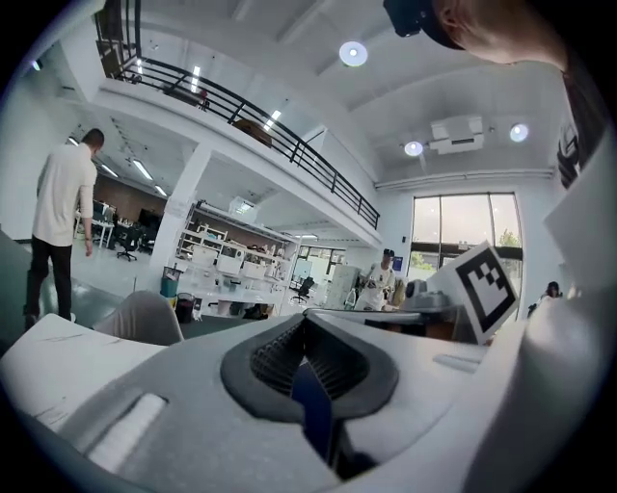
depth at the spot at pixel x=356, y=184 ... 433.9 cm
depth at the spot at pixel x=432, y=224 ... 386.0 cm
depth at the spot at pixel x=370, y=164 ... 452.1 cm
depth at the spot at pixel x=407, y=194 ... 452.8 cm
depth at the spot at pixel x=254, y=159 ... 204.6 cm
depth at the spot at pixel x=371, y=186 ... 495.9 cm
